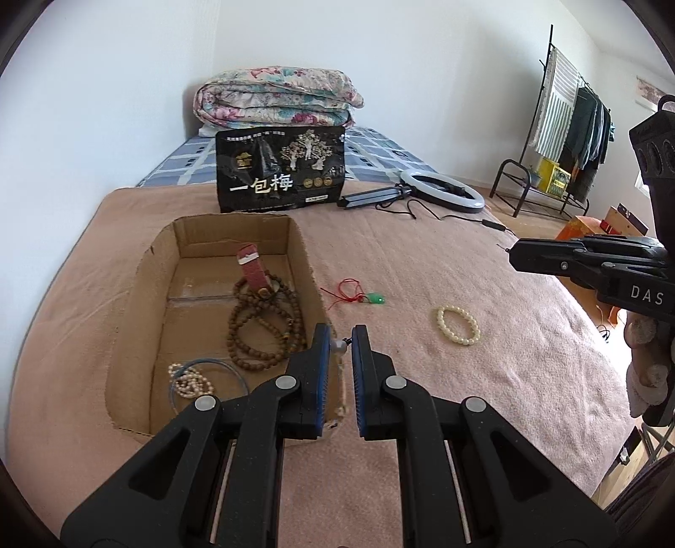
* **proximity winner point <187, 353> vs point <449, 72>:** point <187, 353>
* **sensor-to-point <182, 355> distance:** 8.2 inches
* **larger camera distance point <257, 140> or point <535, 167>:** point <535, 167>
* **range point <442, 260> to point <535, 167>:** 83.0 inches
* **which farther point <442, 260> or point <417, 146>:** point <417, 146>
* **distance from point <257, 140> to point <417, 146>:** 64.4 inches
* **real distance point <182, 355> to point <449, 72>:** 80.5 inches
